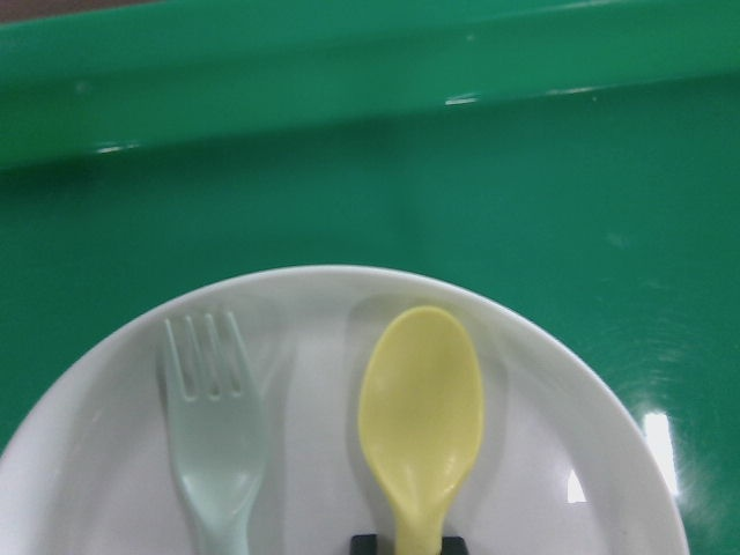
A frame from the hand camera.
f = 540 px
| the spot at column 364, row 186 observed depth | 15.6 centimetres |
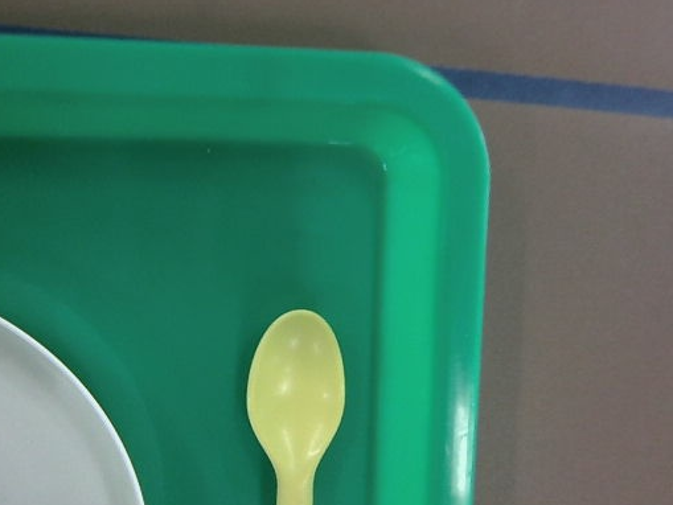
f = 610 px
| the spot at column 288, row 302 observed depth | 21.7 centimetres |
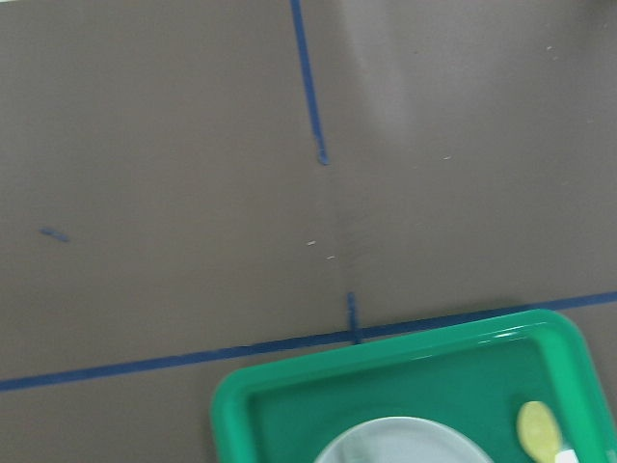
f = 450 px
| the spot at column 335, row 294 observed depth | 43.6 centimetres |
